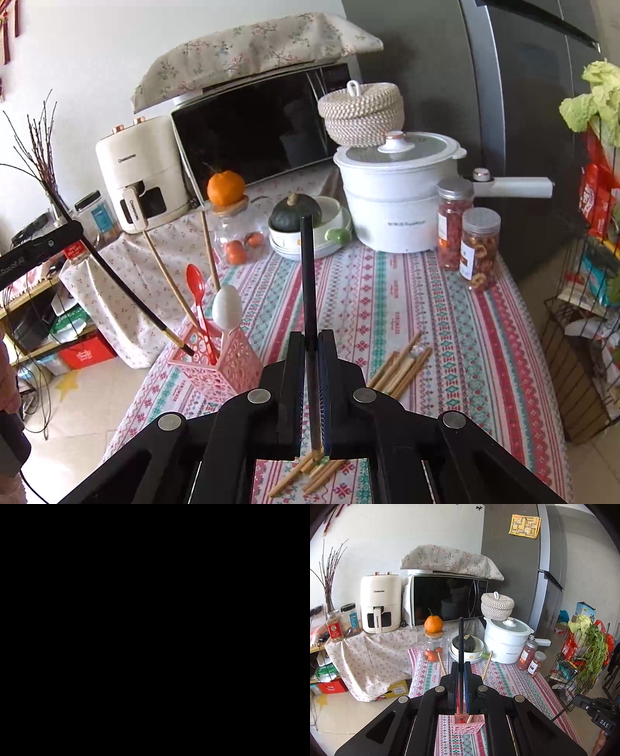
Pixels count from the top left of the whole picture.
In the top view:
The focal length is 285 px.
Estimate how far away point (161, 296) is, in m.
0.78
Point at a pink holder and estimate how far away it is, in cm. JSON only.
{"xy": [217, 367], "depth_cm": 27.6}
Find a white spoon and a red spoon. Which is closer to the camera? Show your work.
White spoon: pixel (228, 306), depth: about 30.4 cm
Red spoon: pixel (196, 285), depth: about 34.5 cm
Depths: 30.4 < 34.5
Closer: white spoon
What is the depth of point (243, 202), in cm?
58.7
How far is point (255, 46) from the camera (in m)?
0.51
